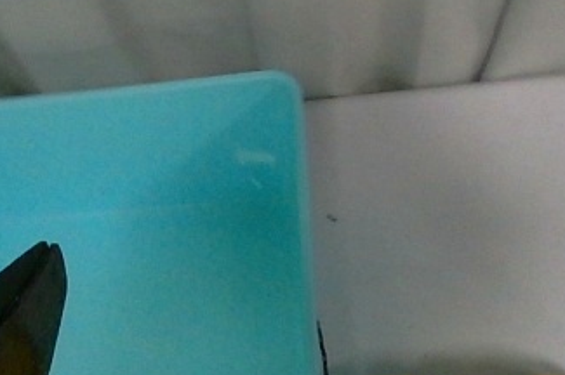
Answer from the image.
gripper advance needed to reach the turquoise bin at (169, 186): 8.4 in.
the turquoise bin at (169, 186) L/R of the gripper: Left.
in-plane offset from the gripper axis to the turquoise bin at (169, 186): Left by 2.4 in, down by 5.9 in.
